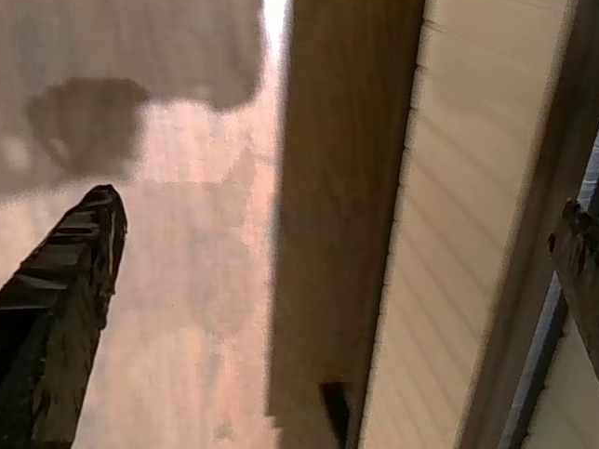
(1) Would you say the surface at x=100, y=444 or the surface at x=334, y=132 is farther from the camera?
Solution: surface at x=100, y=444
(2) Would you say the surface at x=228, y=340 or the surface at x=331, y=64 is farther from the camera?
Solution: surface at x=228, y=340
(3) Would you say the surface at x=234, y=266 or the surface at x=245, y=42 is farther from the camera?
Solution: surface at x=234, y=266
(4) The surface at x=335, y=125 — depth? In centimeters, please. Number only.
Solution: 42.8
